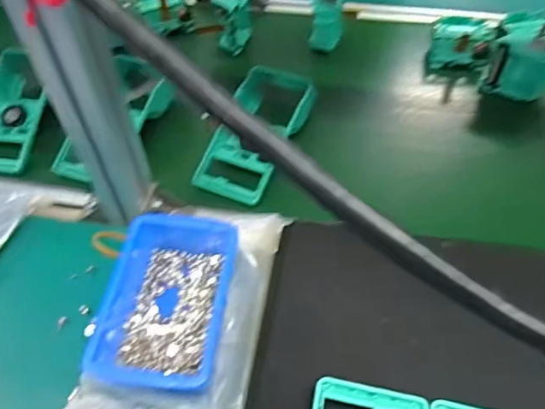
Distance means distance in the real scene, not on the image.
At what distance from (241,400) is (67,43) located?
0.297 m

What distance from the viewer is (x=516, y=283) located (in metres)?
0.434

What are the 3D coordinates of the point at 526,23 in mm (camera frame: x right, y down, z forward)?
(345, -246, 645)

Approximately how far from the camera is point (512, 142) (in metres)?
0.616

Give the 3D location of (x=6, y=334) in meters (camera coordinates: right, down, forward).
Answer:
(-0.276, 0.135, 0.496)

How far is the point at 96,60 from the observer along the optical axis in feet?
1.139

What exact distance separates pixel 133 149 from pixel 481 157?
45.7 centimetres

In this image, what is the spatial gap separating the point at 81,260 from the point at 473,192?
515mm

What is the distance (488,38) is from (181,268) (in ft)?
1.692

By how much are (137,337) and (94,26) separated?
258 millimetres

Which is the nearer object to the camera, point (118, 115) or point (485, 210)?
point (118, 115)

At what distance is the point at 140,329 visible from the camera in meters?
0.425

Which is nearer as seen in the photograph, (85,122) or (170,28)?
(85,122)

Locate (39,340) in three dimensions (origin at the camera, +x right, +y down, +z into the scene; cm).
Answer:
(-25.6, 14.9, 52.6)

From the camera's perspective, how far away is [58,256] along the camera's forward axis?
528 mm

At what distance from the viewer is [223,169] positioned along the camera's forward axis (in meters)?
0.542

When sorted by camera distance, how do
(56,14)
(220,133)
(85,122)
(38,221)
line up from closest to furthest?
(56,14)
(85,122)
(38,221)
(220,133)

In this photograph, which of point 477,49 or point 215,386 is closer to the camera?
point 215,386

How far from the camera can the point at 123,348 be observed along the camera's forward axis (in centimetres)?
41.2

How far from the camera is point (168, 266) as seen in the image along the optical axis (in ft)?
1.509

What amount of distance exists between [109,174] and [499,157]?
488 mm

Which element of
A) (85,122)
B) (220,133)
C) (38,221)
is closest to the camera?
(85,122)

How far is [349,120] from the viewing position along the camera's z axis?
764 millimetres
